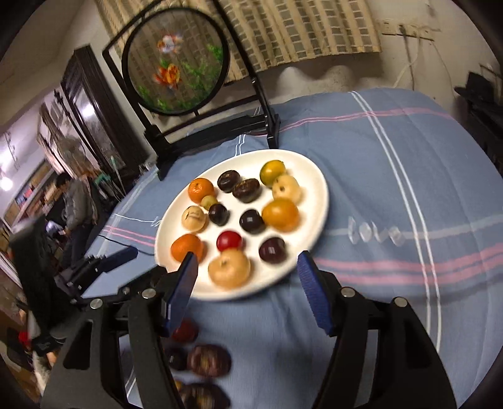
(1) What's the actual width across the wrinkled dark brown fruit @ (247, 189)?
a) 0.020 m b) 0.040 m
Solution: b) 0.040 m
(2) Which of the wrinkled dark brown fruit @ (247, 189) and the red tomato is the camera farther from?
a) the red tomato b) the wrinkled dark brown fruit
Solution: b) the wrinkled dark brown fruit
(3) Camera-wise, the small yellow-green fruit @ (208, 201) or the white plate, which is closer?
a) the white plate b) the small yellow-green fruit
Solution: a) the white plate
